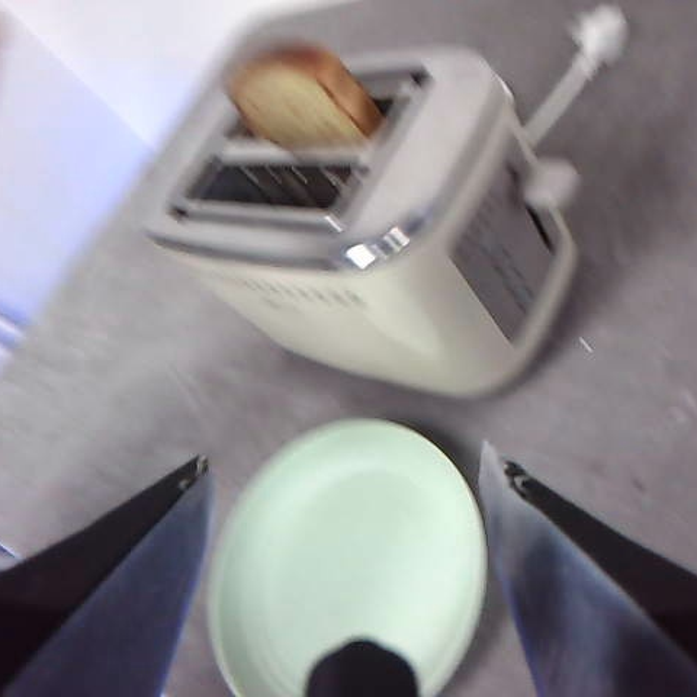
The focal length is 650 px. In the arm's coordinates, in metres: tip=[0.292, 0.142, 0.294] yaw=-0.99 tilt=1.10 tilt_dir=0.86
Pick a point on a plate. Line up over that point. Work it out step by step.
Plate: at (355, 552)
Spot straight below the gripper: below the image
Error right in the image ≈ -0.136 m
Error up in the image ≈ 0.095 m
Image right, in the arm's axes = (cos(yaw), sin(yaw)) = (cos(-0.99), sin(-0.99)) = (0.549, -0.836)
Image up, in the arm's axes = (-sin(yaw), cos(yaw)) = (0.836, 0.549)
Move = error right · image right + error up · image up = -0.136 · (0.549, -0.836) + 0.095 · (0.836, 0.549) = (0.005, 0.166) m
Goal = tip + move = (0.292, 0.142) + (0.005, 0.166) = (0.297, 0.308) m
Distance to move = √(0.005² + 0.166²) = 0.166 m
Lined up before moving (within 0.02 m)? 0.166 ≥ 0.02, so no
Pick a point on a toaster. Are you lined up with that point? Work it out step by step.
Toaster: at (371, 219)
Spot straight below the gripper: below the image
Error right in the image ≈ -0.038 m
Error up in the image ≈ 0.194 m
Image right, in the arm's axes = (cos(yaw), sin(yaw)) = (cos(-0.99), sin(-0.99)) = (0.549, -0.836)
Image up, in the arm's axes = (-sin(yaw), cos(yaw)) = (0.836, 0.549)
Move = error right · image right + error up · image up = -0.038 · (0.549, -0.836) + 0.194 · (0.836, 0.549) = (0.141, 0.138) m
Goal = tip + move = (0.292, 0.142) + (0.141, 0.138) = (0.433, 0.280) m
Distance to move = √(0.141² + 0.138²) = 0.197 m
Lined up (within 0.02 m)? 0.197 ≥ 0.02, so no
